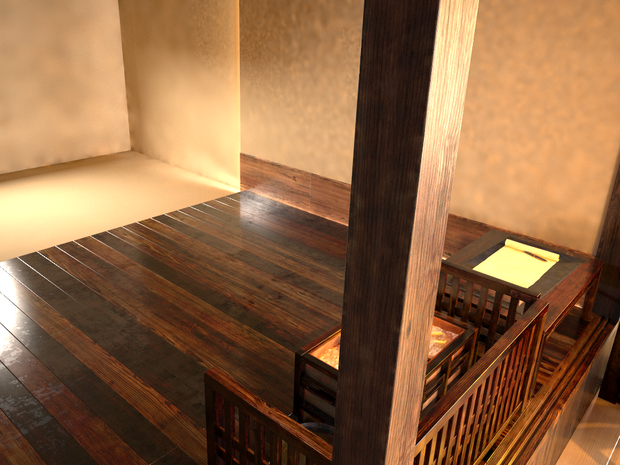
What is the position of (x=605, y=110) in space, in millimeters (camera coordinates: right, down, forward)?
(1461, -527, 2657)

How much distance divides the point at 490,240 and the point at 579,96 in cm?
86

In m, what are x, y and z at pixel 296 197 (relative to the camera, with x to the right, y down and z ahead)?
(-0.10, -0.16, 4.22)

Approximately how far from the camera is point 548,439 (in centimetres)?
214

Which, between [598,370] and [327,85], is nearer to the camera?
[598,370]

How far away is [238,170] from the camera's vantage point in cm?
471

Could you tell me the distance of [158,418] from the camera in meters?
2.06

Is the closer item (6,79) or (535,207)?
(535,207)

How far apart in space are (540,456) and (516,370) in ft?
1.32

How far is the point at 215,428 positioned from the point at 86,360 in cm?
105

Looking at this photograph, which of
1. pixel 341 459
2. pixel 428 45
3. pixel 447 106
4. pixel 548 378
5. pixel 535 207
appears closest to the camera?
pixel 428 45

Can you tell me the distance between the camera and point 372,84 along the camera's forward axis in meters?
0.72

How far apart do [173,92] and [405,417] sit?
461cm

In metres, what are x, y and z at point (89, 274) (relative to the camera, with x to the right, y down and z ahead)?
(-1.27, 0.33, 3.10)

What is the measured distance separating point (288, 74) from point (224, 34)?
0.81 metres

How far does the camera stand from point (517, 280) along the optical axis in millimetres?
2503

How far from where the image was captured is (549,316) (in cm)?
223

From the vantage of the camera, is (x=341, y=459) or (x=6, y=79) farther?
(x=6, y=79)

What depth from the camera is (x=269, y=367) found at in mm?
2377

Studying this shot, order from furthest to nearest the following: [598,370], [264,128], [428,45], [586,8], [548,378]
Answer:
[264,128] > [598,370] > [586,8] > [548,378] > [428,45]

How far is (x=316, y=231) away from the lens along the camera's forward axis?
3822mm

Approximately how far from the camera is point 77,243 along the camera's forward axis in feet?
11.5

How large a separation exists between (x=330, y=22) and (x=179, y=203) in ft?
6.11
